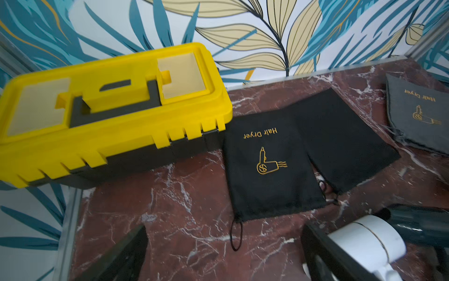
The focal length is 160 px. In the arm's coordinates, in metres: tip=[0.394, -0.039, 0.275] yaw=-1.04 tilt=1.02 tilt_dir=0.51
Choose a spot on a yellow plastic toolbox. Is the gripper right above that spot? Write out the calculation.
Yellow plastic toolbox: pixel (121, 60)
Where the gripper would land: (219, 239)
Gap right in the picture ≈ -0.180 m
Gap up in the picture ≈ 0.256 m
Picture right, in the arm's axes = (cos(yaw), sin(yaw)) = (cos(-1.04), sin(-1.04)) = (0.506, -0.862)
Picture up, in the arm's axes = (-sin(yaw), cos(yaw)) = (0.862, 0.506)
Move = gap right × picture right + gap up × picture up = -0.180 × (0.506, -0.862) + 0.256 × (0.862, 0.506) = (0.130, 0.285) m
New position = tip + move = (0.394, -0.039) + (0.130, 0.285) = (0.524, 0.246) m
Distance to move = √(0.130² + 0.285²) = 0.313 m
Lined up (within 0.02 m)? 0.313 ≥ 0.02, so no
